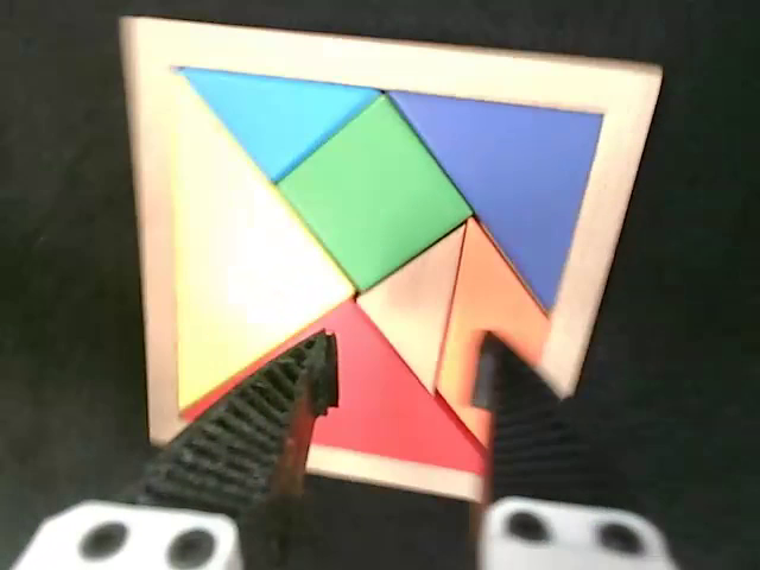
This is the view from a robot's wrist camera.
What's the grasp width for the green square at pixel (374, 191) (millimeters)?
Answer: I'd put it at 37 mm.
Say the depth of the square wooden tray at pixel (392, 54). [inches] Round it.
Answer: About 5 in.
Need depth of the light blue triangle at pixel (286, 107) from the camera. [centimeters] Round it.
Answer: About 14 cm from the camera.
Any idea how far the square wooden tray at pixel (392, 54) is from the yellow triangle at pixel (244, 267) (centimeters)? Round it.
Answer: The distance is about 7 cm.
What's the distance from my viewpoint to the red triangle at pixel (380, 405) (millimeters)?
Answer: I'd estimate 163 mm.
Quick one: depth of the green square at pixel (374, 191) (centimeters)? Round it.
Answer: Depth: 14 cm.
